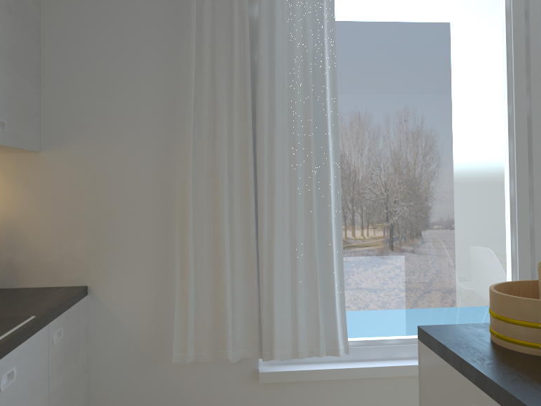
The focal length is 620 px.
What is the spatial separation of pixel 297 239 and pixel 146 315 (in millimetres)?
763

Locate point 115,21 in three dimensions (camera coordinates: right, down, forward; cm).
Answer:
(-70, -83, 281)

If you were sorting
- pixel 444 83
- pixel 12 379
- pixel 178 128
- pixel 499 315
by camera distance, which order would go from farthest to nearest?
pixel 444 83 > pixel 178 128 > pixel 12 379 > pixel 499 315

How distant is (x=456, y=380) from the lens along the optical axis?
156 cm

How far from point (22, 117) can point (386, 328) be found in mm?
1899

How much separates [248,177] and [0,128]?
1.02 meters

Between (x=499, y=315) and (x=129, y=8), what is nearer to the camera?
(x=499, y=315)

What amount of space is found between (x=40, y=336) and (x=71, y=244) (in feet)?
2.43

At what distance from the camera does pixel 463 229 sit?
3033 mm

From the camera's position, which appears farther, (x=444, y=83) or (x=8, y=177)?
(x=444, y=83)

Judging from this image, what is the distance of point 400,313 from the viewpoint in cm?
302

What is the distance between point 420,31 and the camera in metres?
3.00

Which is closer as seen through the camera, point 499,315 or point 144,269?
point 499,315

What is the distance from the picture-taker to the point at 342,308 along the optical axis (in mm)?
2863

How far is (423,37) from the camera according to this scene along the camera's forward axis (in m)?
3.00

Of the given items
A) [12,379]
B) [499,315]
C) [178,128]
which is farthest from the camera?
[178,128]

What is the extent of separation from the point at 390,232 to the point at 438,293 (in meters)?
0.39

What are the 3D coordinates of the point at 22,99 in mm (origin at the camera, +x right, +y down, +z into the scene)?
(-1012, -426, 2564)

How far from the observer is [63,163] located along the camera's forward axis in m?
2.81

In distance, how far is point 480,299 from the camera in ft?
9.99

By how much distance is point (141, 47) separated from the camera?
2821 millimetres

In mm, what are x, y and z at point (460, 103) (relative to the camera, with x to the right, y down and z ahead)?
(941, -491, 3018)

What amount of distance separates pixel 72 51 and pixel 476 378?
2.22 metres
